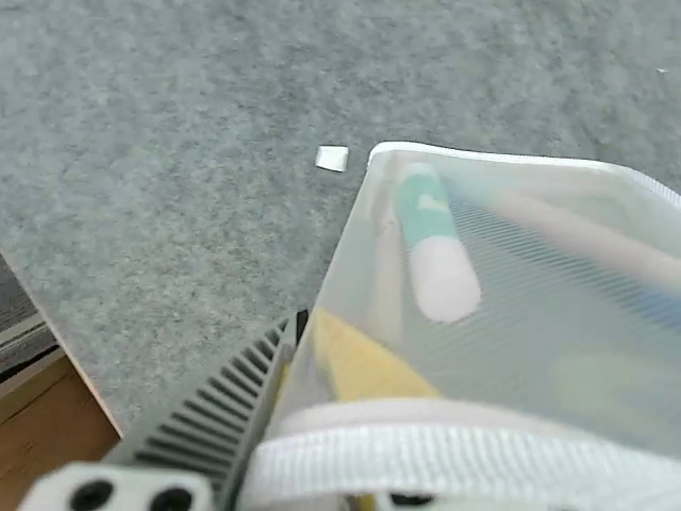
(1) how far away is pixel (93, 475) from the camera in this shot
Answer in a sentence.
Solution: In this image, the depth of pixel (93, 475) is roughly 0.06 meters.
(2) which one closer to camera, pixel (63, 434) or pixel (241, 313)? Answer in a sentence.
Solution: Of pixel (63, 434) and pixel (241, 313), the camera is closer to pixel (241, 313).
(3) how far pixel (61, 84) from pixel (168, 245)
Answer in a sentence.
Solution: Going straight from pixel (61, 84) to pixel (168, 245) covers 0.09 meters.
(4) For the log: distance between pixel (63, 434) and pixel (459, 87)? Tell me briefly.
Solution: Straight-line distance, pixel (63, 434) to pixel (459, 87): 0.36 meters.
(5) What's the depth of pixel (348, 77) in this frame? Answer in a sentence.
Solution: Measured from the camera, pixel (348, 77) is 0.24 meters away.
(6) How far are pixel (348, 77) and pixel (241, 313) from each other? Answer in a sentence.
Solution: The vector from pixel (348, 77) to pixel (241, 313) has a length of 0.13 meters.
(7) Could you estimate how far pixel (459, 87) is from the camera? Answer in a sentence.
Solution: The z-distance from the camera to pixel (459, 87) is 0.25 meters.
